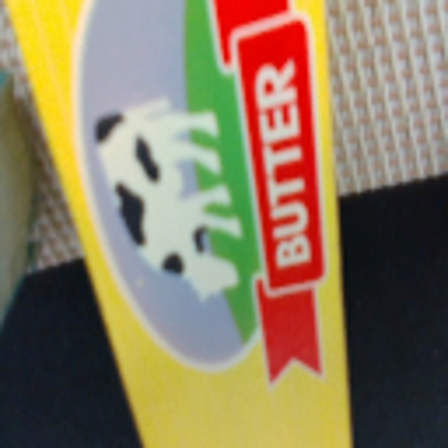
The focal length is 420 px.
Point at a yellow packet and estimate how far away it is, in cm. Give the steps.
Location: (190, 141)
Endpoints: (79, 230), (334, 213)
Apparent span = sqrt((334 - 79)^2 + (230 - 213)^2) = 256 px
True span: about 3.0 cm
Depth = focal length * true span / apparent span = 420 * 3.0 / 256 = 4.9 cm
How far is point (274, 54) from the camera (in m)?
0.044
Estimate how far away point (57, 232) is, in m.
0.069
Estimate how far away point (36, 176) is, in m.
0.064
